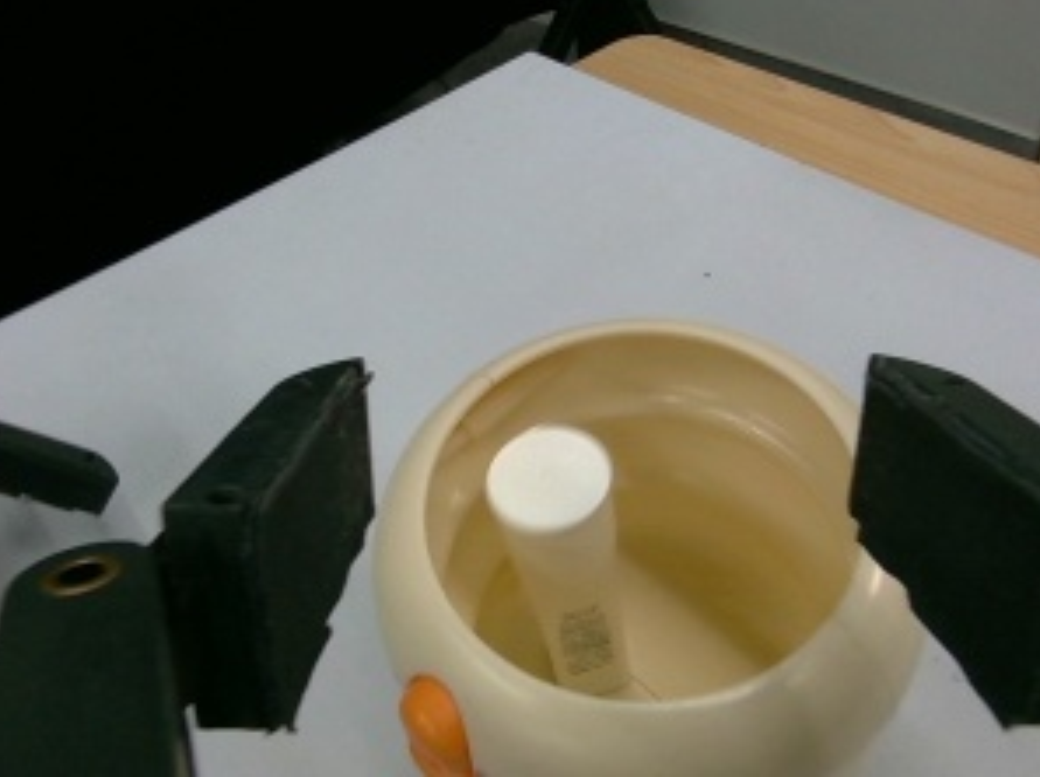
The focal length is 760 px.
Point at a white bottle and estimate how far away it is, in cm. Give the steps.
Position in the image: (551, 467)
Opposite edges: (515, 563), (612, 555)
Size in the image = √((612 − 515)² + (563 − 555)²) = 97 px
True size ≈ 1.9 cm
Depth = focal length × true size / size in the image = 760 × 1.9 / 97 = 14.9 cm
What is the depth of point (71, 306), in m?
0.356
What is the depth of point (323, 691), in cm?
21.8
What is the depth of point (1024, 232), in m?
0.347
